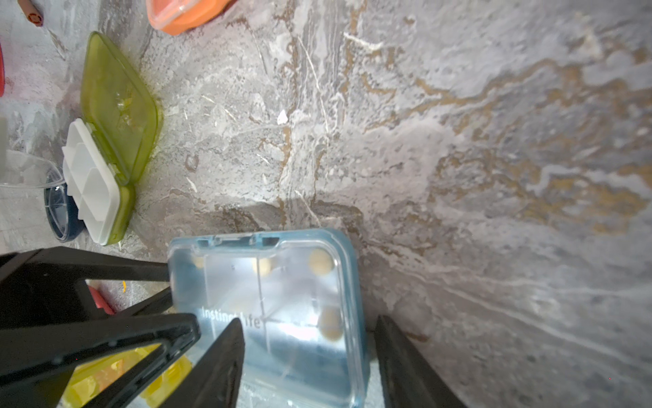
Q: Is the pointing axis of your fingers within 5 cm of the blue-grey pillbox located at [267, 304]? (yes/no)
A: Yes.
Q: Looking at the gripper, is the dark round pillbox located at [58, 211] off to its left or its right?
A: Left.
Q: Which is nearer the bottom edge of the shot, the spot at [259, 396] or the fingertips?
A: The spot at [259, 396].
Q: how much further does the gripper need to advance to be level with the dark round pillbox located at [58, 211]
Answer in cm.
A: 14.9 cm.
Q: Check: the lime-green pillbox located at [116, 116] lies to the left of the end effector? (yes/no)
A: Yes.
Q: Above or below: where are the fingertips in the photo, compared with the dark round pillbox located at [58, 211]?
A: Below.
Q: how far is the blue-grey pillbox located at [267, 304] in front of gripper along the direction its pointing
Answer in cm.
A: 0.8 cm.
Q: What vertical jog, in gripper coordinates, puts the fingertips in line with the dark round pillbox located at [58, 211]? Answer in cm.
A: 3.1 cm down.
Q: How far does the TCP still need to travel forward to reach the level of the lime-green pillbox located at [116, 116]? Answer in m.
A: 0.127 m.
